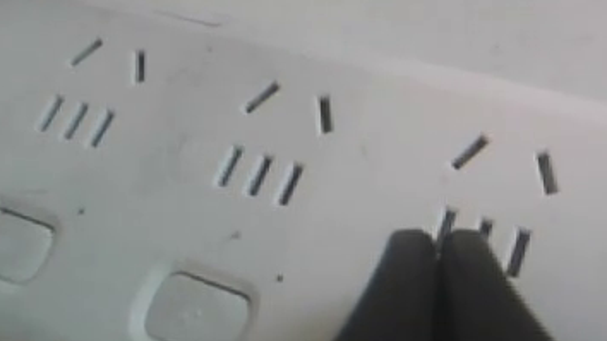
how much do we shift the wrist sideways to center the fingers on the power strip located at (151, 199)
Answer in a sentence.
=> The TCP must translate sideways to align with the power strip located at (151, 199), by 43 mm to the left.
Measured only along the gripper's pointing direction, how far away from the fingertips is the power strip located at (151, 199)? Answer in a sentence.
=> In the gripper's forward direction, the gap from the tips to the power strip located at (151, 199) measures 21 mm.
